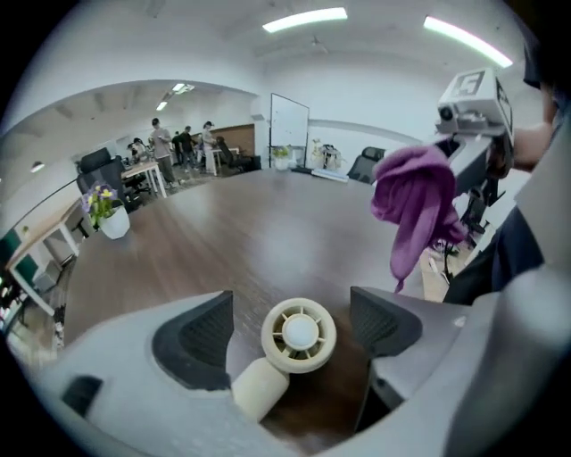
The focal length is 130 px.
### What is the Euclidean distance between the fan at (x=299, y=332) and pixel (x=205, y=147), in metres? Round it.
Looks like 4.7 meters.

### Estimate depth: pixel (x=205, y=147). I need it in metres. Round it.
I'd say 3.2 meters.

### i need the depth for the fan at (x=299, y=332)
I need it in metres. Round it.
Maybe 0.1 meters.

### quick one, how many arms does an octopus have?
Eight arms

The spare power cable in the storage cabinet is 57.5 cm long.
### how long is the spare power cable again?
57.5 cm

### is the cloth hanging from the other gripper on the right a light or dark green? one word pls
Purple

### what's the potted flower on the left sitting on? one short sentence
The potted flower is sitting on the brown table.

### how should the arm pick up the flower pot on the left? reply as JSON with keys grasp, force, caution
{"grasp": "sides of the white pot", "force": "gentle", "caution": "keep it upright and don't squeeze the flowers"}

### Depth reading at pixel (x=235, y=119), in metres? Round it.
Maybe 3.4 meters.

